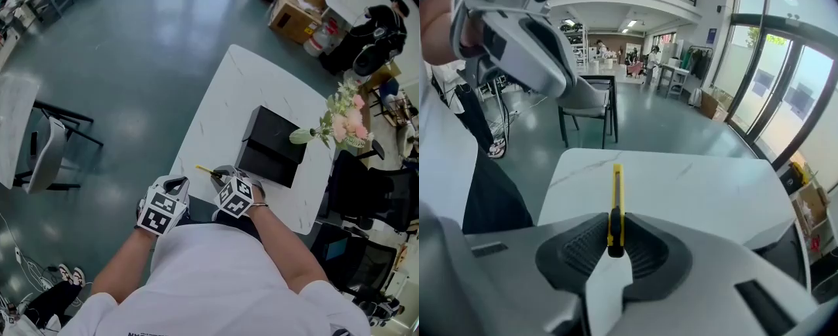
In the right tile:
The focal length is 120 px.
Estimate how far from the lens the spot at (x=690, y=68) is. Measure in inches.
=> It's about 95.4 in away.
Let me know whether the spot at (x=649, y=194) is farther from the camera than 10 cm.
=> yes
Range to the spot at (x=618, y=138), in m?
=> About 1.486 m.
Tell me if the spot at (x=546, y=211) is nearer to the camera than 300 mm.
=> yes
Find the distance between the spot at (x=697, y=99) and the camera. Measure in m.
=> Estimated at 2.561 m.
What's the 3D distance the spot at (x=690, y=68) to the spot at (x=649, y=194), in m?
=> My estimate is 3.957 m.
